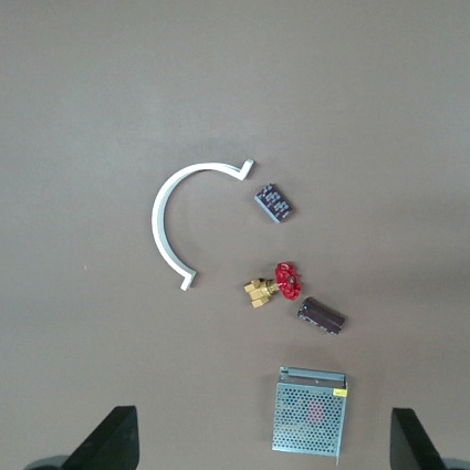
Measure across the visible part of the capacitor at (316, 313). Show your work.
True span ≈ 6.6 cm
Opposite edges: (301, 305), (343, 327)
Span in pixels = √((343 - 301)² + (327 - 305)²) = 47 px
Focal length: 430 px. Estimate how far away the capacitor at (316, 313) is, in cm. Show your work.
Depth = focal length × true span / span in pixels = 430 × 6.6 / 47 = 60.4 cm
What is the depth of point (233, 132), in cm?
56.7
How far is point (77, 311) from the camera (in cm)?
63.8
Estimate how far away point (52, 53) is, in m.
0.560
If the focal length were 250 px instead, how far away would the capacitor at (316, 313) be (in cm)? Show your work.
Depth = focal length × true span / span in pixels = 250 × 6.6 / 47 = 35.1 cm
